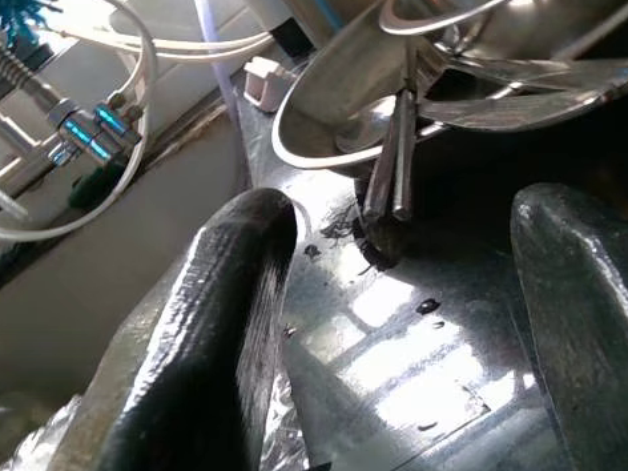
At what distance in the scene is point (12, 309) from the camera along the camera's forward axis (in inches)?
23.33

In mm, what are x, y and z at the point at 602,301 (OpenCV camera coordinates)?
(35, 8, 64)

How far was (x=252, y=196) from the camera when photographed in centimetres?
8.9

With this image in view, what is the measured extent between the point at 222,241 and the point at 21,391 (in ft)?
2.19

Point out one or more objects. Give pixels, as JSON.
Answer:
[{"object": "dark-handled utensil", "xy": [382, 182]}]

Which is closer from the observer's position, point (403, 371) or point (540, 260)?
point (540, 260)

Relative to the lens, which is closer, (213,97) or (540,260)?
(540,260)

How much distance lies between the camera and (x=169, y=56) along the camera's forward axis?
0.47 metres

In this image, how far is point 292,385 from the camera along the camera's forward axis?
0.530ft

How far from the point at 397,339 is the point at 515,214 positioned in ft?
0.23

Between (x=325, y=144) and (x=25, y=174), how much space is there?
42.0 cm

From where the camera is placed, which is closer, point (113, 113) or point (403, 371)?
point (403, 371)

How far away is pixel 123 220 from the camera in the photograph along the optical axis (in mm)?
562

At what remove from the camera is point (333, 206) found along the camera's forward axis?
0.771 feet

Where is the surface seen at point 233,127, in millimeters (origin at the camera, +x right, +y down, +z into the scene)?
(-80, -108, 533)

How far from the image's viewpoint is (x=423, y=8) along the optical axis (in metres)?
0.23

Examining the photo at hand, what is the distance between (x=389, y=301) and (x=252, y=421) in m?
0.10

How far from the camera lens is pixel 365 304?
0.17 metres
